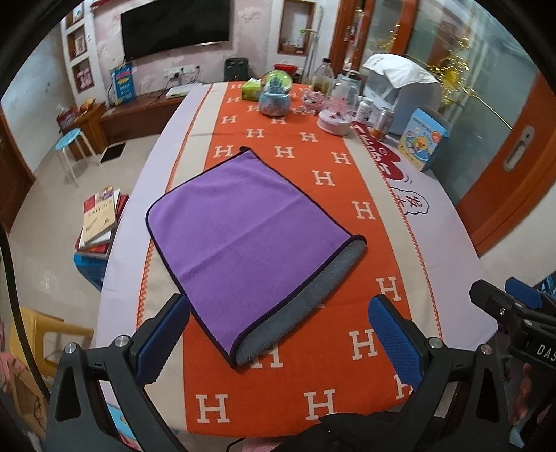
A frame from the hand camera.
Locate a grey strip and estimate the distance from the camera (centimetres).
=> column 306, row 309, 29cm
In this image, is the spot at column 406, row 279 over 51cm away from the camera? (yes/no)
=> no
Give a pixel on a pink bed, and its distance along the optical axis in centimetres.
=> I can't tell, because I don't see any pink bed.
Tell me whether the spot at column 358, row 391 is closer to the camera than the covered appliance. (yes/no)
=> yes
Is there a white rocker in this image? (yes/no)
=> no
